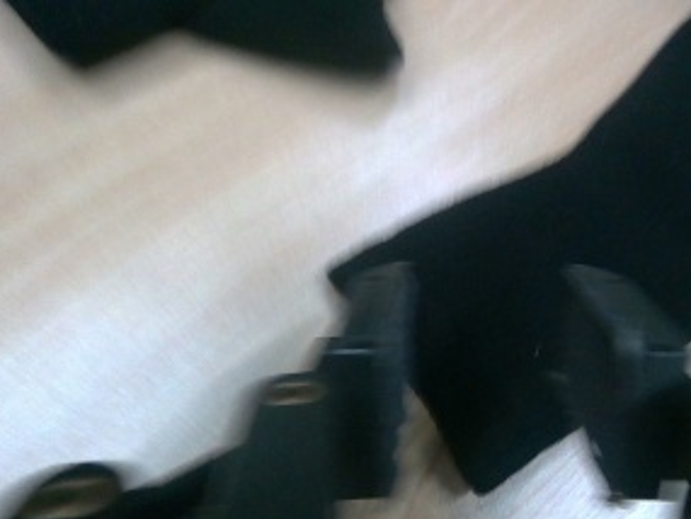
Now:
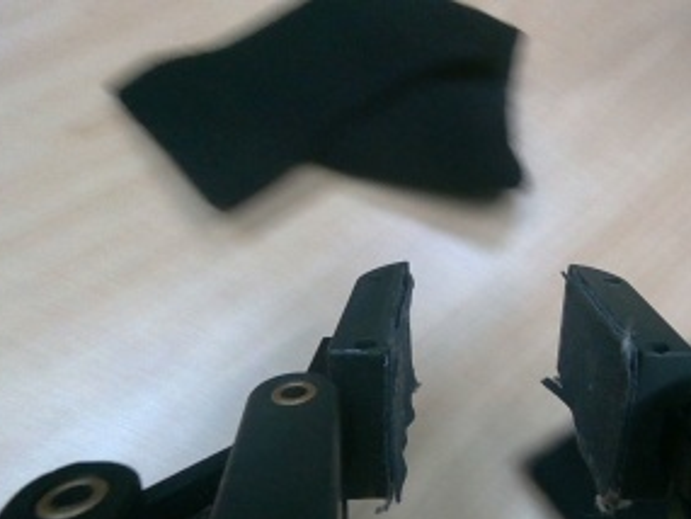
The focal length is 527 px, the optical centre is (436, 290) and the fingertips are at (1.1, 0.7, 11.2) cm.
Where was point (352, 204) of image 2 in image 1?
[223, 75]
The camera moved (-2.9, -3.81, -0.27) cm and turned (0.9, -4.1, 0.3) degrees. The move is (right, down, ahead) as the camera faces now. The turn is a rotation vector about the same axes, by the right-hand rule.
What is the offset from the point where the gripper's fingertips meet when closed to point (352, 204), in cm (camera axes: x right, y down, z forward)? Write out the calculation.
Match in image 1: (223, 75)
Lens distortion: small
Corrected for the turn = (223, 75) rotated by (-0.9, 4.1, -0.3) degrees = (266, 91)
Parallax in y = 91 - 204 = -113 px
Pixels from centre = 91 - 290 = -199 px
Depth = (focal length * move down - pixels from centre * move ahead) / parallax = (527 * (-3.81) - (-199) * (-0.27)) / (-113) = (-2007.87 - 53.73) / (-113) = -2061.6 / (-113) = 18.2 cm
Right of the camera = (x - centre x) * depth / focal length = (352 - 436) * 18.2 / 527 = -2.9 cm
Down from the camera = (y - centre y) * depth / focal length = (204 - 290) * 18.2 / 527 = -3.0 cm
Offset = (right, down, depth) - fingertips = (-2.9, -3.0, 18.2) - (1.1, 0.7, 11.2) = (-4.0, -3.7, 7.0) cm
Would closing now pinch that exact spot? no
